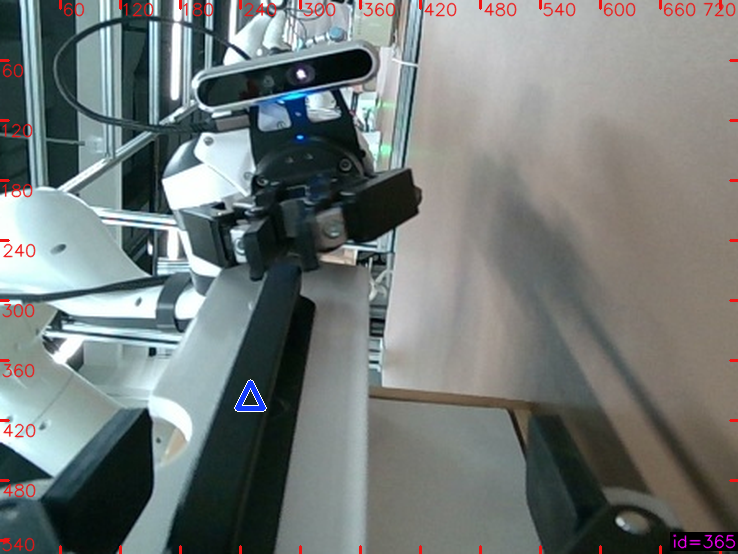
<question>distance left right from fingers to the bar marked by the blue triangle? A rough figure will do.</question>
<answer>Left 3 cm</answer>
